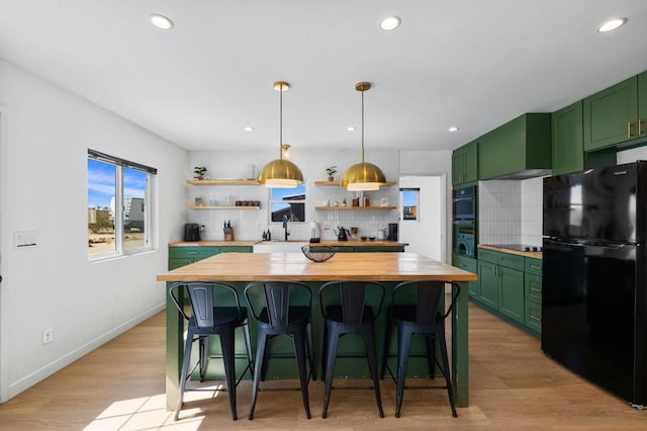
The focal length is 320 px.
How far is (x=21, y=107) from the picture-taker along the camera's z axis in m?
2.43

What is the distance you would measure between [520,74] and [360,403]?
9.18 feet

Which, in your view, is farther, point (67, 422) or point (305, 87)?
point (305, 87)

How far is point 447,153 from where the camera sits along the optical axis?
215 inches

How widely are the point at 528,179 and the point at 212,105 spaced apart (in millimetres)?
4201

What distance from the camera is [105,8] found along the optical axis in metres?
1.74

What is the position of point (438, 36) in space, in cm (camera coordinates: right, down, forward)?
(73, -113, 203)

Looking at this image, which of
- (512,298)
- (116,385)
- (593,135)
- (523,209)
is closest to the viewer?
(116,385)

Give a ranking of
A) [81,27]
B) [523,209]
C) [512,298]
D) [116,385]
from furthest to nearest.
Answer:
1. [523,209]
2. [512,298]
3. [116,385]
4. [81,27]

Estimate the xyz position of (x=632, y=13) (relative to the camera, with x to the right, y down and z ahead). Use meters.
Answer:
(1.74, -1.14, 1.80)

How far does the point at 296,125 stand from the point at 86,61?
2.18 m

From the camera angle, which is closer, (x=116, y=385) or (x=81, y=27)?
(x=81, y=27)

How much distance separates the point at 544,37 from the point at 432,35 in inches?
28.4

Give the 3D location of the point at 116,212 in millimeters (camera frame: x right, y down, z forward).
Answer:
(-2452, -30, 3783)

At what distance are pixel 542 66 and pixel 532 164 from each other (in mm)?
1442

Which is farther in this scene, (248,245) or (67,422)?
(248,245)

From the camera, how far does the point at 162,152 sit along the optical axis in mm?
4609

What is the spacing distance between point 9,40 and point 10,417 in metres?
2.45

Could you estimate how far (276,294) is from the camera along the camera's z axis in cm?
202

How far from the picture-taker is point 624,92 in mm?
2678

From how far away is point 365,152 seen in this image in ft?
18.0

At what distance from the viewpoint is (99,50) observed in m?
2.18

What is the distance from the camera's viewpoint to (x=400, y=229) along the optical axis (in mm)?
7016
